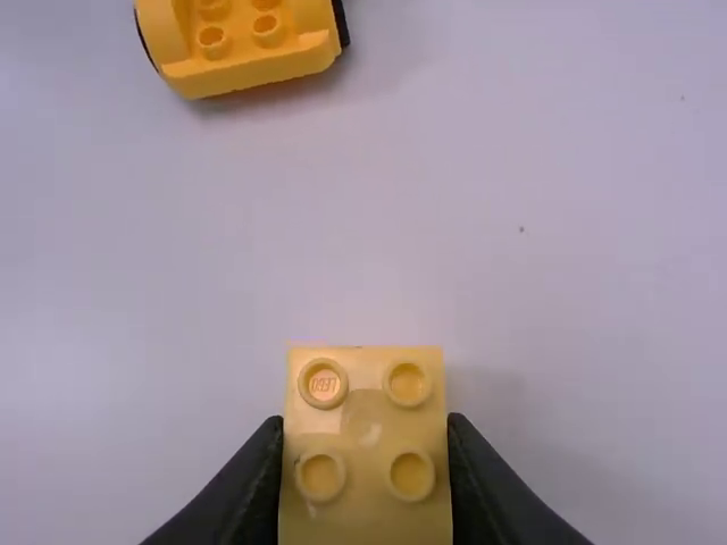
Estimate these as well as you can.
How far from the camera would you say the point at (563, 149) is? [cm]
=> 12.6 centimetres
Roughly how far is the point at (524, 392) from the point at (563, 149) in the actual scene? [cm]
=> 7.0 centimetres
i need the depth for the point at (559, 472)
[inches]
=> 3.8 inches
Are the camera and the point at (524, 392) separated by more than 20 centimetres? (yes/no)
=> no
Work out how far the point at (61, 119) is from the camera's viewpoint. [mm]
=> 156 millimetres
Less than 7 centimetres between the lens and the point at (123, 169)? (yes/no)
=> no
